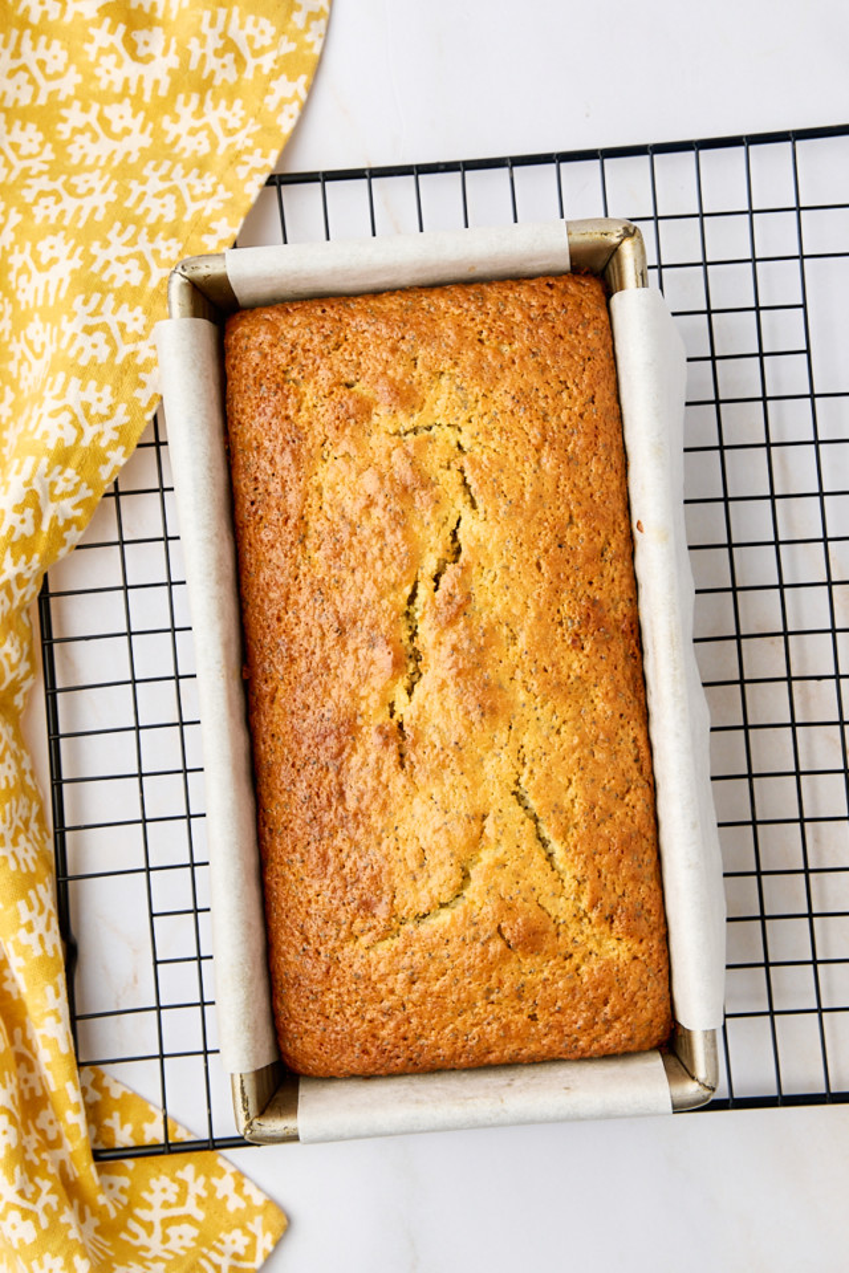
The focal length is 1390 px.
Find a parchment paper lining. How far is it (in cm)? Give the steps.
Location: (661, 653)
Edges: (395, 242), (495, 1123)
Apparent span = √((495 − 395)² + (1123 − 242)²) = 887 px
True span ≈ 23.6 cm
Distance from the camera = focal length × true span / apparent span = 1390 × 23.6 / 887 = 37.0 cm
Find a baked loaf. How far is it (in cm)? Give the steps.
Location: (446, 679)
Edges: (413, 295), (479, 1064)
Apparent span = √((479 − 413)² + (1064 − 295)²) = 772 px
True span ≈ 20.7 cm
Distance from the camera = focal length × true span / apparent span = 1390 × 20.7 / 772 = 37.3 cm
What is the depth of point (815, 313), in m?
0.436
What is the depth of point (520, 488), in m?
0.371
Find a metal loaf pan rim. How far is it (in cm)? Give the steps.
Location: (215, 304)
Edges: (295, 1139), (567, 224)
Apparent span = √((567 − 295)² + (1139 − 224)²) = 955 px
True span ≈ 25.6 cm
Distance from the camera = focal length × true span / apparent span = 1390 × 25.6 / 955 = 37.3 cm
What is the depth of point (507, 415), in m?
0.373
